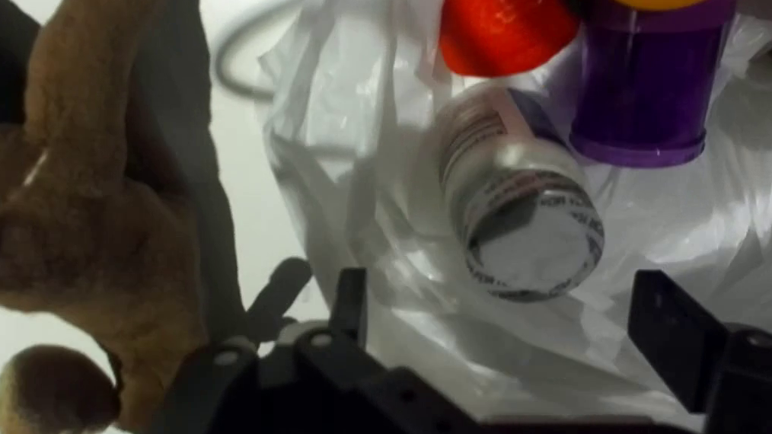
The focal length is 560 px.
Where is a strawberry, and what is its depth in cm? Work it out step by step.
Location: (508, 27)
Edges: (442, 8), (578, 8)
Apparent size = 578 − 442 = 136 px
True size ≈ 4.1 cm
Depth = focal length × true size / apparent size = 560 × 4.1 / 136 = 16.9 cm
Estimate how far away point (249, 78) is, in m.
0.22
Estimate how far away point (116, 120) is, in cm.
16.8
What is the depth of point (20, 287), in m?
0.15
